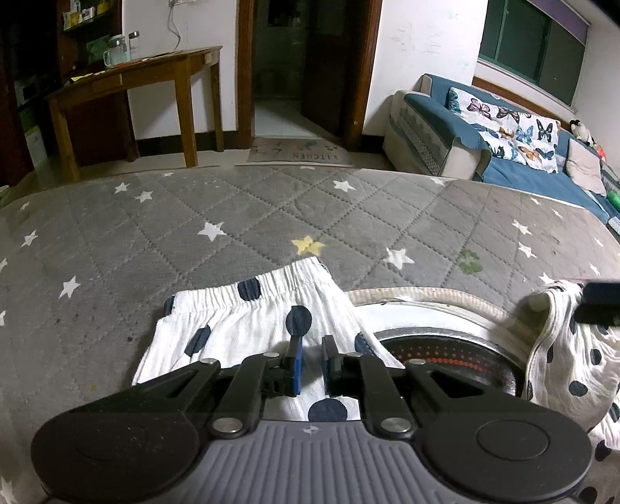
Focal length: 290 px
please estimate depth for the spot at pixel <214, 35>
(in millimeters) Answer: 1252 millimeters
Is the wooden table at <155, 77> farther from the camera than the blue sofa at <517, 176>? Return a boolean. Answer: false
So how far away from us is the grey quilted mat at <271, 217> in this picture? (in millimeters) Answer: 256 millimeters
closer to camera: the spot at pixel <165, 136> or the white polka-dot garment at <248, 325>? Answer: the white polka-dot garment at <248, 325>
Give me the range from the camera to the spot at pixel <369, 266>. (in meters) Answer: 0.222 meters
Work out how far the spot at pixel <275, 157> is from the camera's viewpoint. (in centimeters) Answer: 179.7 centimeters
